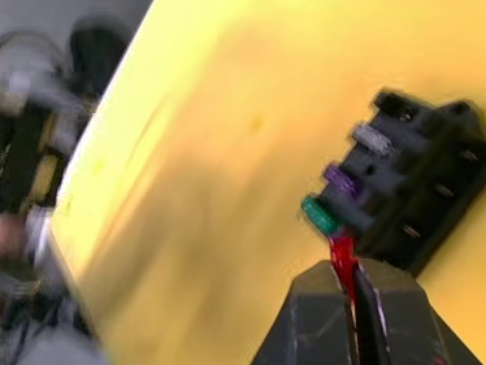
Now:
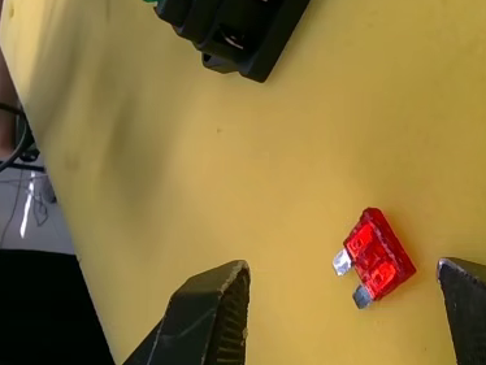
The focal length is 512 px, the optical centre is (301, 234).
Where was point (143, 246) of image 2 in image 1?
out of view
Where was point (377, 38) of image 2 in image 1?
out of view
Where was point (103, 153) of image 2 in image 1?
[185, 342]
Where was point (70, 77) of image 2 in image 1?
[142, 268]
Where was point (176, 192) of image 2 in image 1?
out of view
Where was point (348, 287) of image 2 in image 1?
out of view
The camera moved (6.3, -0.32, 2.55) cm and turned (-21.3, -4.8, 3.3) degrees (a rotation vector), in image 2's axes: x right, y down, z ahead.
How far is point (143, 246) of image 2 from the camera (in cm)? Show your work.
In image 1: out of view, so can't triangulate
Estimated depth ≈ 21.7 cm
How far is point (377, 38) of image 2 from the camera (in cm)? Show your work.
In image 1: out of view, so can't triangulate
Estimated depth ≈ 12.3 cm
